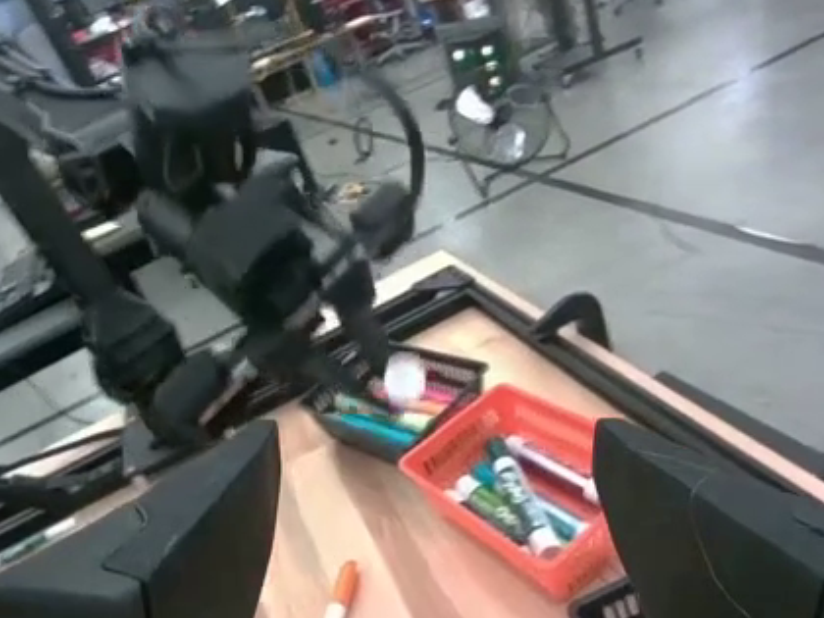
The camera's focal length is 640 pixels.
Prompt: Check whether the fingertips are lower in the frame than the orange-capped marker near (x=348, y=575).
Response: no

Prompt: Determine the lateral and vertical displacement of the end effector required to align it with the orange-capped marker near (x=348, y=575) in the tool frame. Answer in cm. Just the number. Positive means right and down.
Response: [-3.1, 27.6]

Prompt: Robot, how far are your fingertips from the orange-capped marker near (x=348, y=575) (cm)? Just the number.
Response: 39.1

